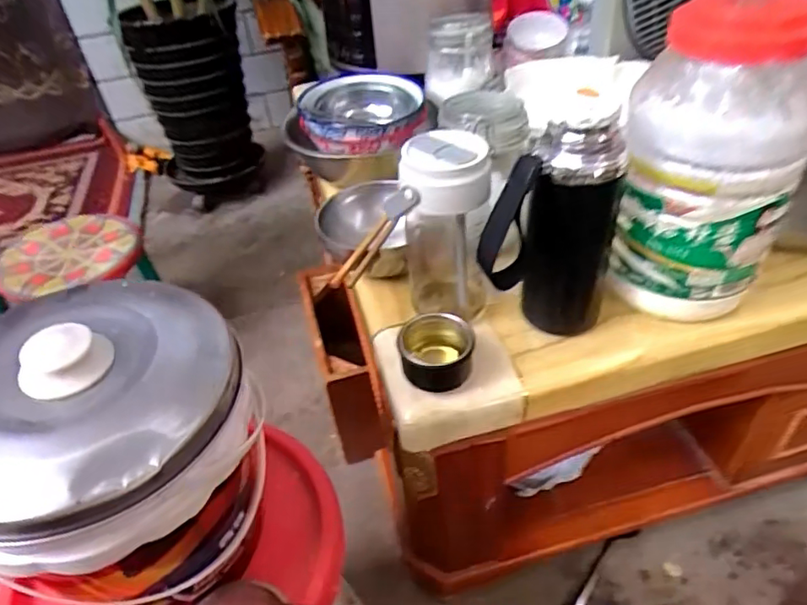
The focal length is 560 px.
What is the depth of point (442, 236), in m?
0.506
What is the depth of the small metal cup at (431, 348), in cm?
52.0
